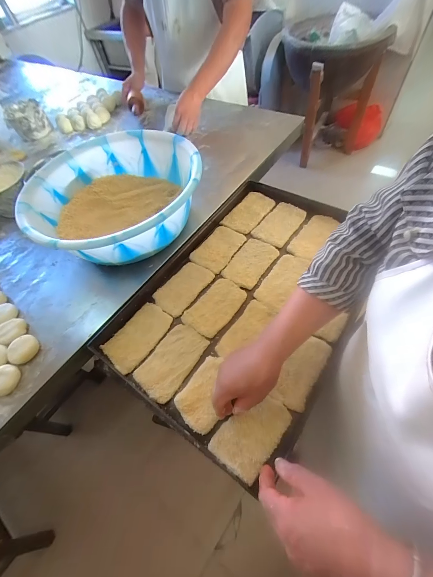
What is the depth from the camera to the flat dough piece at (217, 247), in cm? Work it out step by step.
Edges: (231, 229), (202, 267)
Physical size across the view ~ 11.9 cm
Apparent size = sqrt((231 - 202)**2 + (267 - 229)**2) = 48 px
Focal length ~ 250 px
Distance from the camera = focal length * physical size / apparent size = 250 * 11.9 / 48 = 62.0 cm
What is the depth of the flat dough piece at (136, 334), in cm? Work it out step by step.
Edges: (112, 364), (167, 313)
Physical size across the view ~ 15.8 cm
Apparent size = sqrt((167 - 112)**2 + (364 - 313)**2) = 75 px
Distance from the camera = focal length * physical size / apparent size = 250 * 15.8 / 75 = 52.7 cm
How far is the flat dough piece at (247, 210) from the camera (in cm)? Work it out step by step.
Edges: (231, 229), (266, 195)
Physical size across the view ~ 13.1 cm
Apparent size = sqrt((266 - 231)**2 + (229 - 195)**2) = 49 px
Distance from the camera = focal length * physical size / apparent size = 250 * 13.1 / 49 = 66.8 cm
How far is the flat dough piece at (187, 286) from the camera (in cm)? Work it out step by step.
Edges: (203, 267), (162, 310)
Physical size across the view ~ 13.9 cm
Apparent size = sqrt((203 - 162)**2 + (310 - 267)**2) = 59 px
Distance from the camera = focal length * physical size / apparent size = 250 * 13.9 / 59 = 58.9 cm
